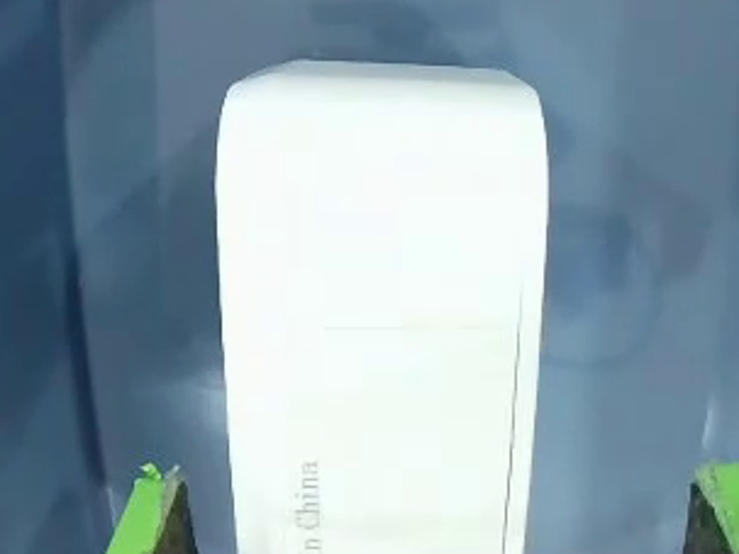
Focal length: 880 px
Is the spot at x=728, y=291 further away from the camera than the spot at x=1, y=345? Yes.
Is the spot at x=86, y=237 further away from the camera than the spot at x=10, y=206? Yes.
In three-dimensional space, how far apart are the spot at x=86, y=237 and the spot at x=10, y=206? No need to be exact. 0.03m.
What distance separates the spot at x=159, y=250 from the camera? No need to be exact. 0.21m.
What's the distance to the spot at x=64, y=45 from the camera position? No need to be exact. 0.20m.
